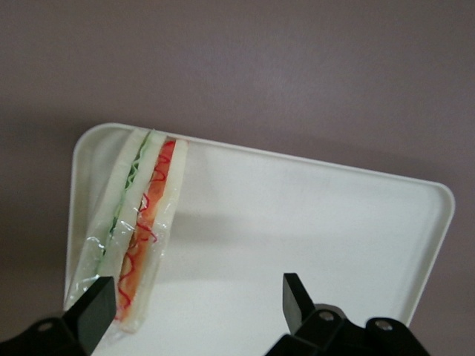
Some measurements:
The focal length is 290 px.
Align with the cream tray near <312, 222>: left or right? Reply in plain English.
To bring the tool in line with the cream tray near <312, 222>, nudge it right.

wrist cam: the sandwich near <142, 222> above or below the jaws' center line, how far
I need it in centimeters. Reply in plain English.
The gripper-frame vertical offset from the gripper line to the sandwich near <142, 222> comes out to 1.8 centimetres up.

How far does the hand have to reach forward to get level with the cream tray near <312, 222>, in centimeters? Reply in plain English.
The forward offset of the cream tray near <312, 222> from the gripper's fingertips along the gripper's pointing direction is 14.0 centimetres.

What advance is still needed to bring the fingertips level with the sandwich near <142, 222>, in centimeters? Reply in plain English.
In the gripper's forward direction, the gap from the tips to the sandwich near <142, 222> measures 3.9 centimetres.

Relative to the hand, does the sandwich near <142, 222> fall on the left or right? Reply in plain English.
In the photo, the sandwich near <142, 222> is found to the left of the gripper.

